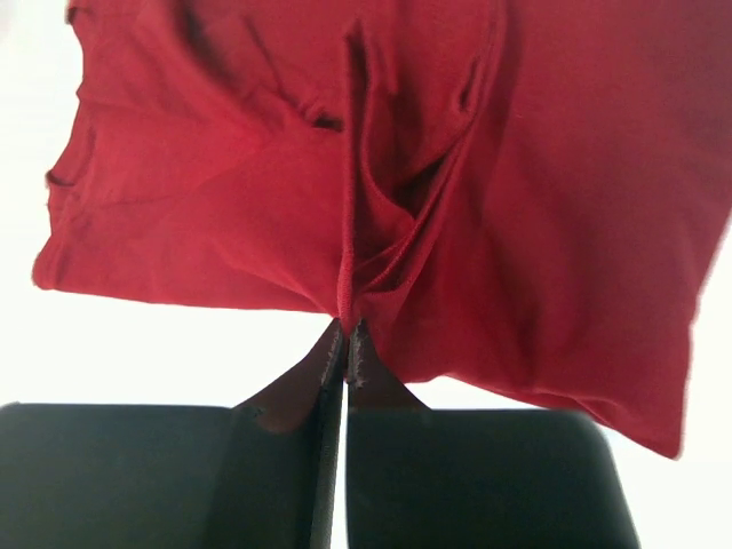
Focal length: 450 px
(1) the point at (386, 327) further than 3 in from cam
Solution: Yes.
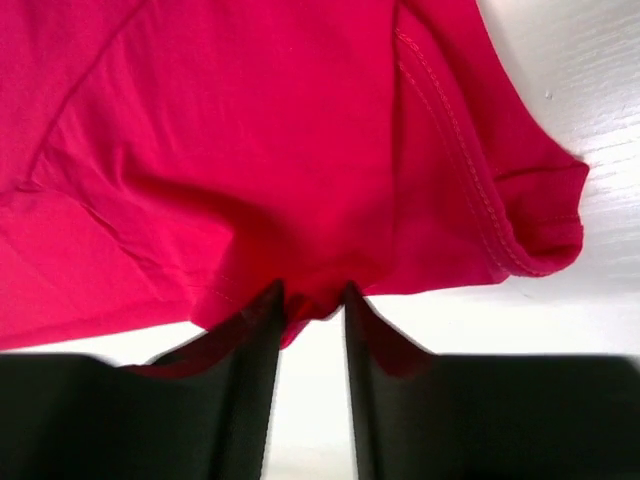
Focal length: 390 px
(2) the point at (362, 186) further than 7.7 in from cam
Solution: No.
